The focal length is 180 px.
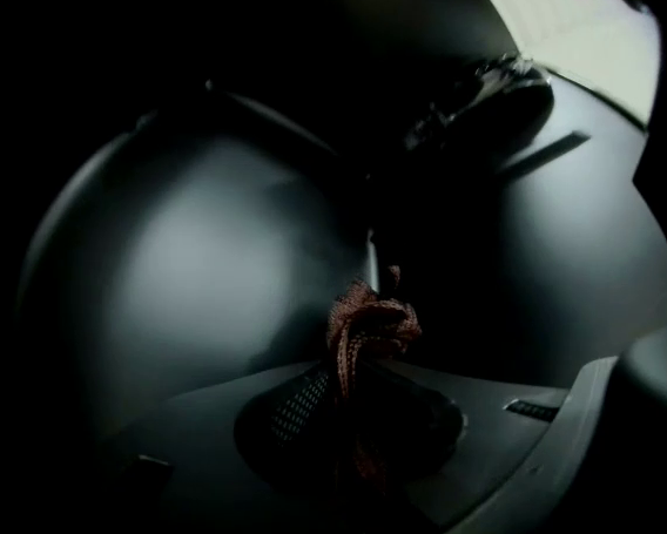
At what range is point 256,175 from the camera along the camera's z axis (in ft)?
0.512

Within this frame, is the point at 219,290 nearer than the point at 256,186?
Yes

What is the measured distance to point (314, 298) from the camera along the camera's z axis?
15.4 centimetres

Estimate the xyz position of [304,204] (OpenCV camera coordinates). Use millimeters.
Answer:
(-31, -65, 180)

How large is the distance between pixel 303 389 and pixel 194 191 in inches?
6.26

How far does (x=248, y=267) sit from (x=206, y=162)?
0.106m

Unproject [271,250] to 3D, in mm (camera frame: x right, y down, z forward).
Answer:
(-52, -14, 145)

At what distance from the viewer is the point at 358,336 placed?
0.109 metres

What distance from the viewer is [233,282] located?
0.120 m

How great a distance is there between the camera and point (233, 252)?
0.413ft

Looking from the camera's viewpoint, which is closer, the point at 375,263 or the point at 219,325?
the point at 219,325

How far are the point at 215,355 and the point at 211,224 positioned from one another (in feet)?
0.307

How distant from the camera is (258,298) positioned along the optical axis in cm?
12.7

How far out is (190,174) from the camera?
11.8 cm

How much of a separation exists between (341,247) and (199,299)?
0.456ft

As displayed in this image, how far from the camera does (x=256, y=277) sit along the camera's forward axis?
131 mm

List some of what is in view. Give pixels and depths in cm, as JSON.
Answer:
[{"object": "reddish cloth", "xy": [369, 324], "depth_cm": 11.1}]
